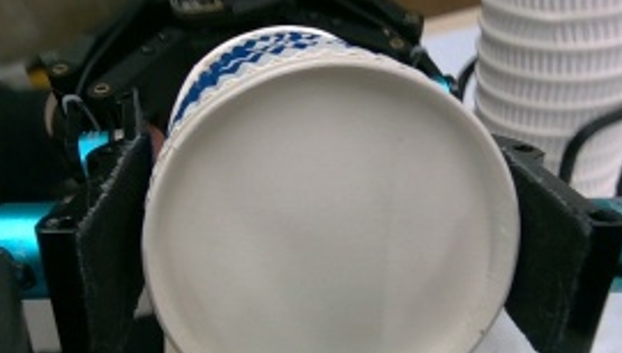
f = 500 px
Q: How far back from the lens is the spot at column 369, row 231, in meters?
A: 0.079m
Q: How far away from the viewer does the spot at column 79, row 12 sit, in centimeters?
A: 255.4cm
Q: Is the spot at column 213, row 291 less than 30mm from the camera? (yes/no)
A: no
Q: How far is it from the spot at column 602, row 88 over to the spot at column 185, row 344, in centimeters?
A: 22.9cm
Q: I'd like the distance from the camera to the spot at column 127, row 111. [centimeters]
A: 15.4cm
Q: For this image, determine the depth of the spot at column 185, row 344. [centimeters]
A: 8.0cm
